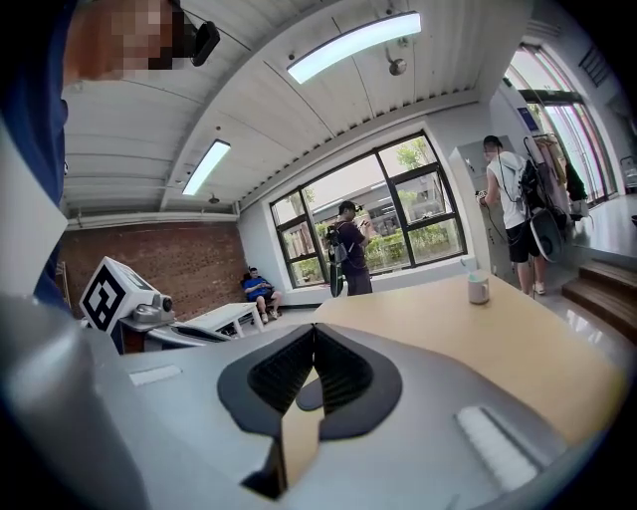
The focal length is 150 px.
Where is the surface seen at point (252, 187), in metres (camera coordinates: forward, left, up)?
(3.008, 1.456, 1.371)

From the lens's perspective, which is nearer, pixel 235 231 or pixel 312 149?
pixel 312 149

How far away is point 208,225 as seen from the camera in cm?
297.9

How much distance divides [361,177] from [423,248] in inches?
65.21

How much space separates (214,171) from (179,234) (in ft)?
4.960

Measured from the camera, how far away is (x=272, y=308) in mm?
2920

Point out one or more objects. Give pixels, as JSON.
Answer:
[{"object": "slipper", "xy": [310, 394]}]

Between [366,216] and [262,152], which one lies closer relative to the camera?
[262,152]

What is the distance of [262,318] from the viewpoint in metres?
2.644

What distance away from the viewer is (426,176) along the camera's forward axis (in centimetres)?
198.7

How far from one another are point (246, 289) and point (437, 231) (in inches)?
146.42

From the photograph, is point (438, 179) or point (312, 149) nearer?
point (438, 179)

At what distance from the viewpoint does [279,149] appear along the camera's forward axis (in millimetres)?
2127

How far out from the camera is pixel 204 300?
2.551 metres

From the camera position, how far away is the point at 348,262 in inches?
65.11

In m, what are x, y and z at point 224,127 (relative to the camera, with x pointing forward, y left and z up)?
(1.326, 1.135, 1.476)

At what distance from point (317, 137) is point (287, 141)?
1.611ft

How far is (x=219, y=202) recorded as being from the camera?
3075 mm
